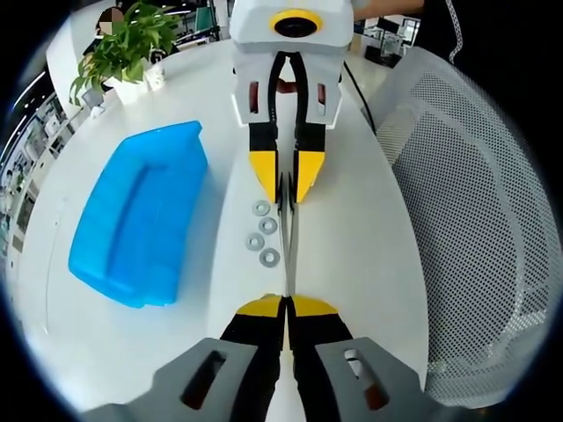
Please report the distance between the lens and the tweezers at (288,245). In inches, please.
5.7 inches from the camera.

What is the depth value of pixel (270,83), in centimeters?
The depth is 11.5 centimeters.

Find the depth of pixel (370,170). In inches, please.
Somewhere near 7.4 inches.

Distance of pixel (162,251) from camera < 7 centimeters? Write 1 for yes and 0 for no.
0

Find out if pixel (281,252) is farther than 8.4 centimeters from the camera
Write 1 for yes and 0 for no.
1

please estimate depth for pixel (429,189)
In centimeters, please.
It's about 16.8 centimeters away.

